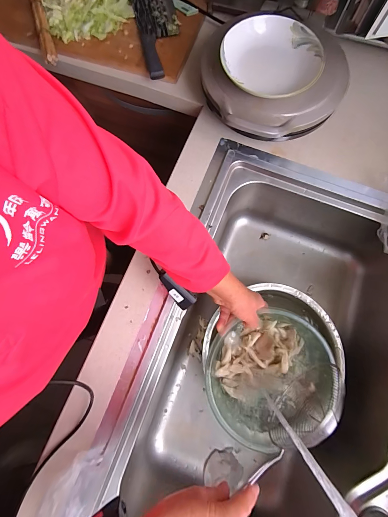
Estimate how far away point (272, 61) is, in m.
0.472
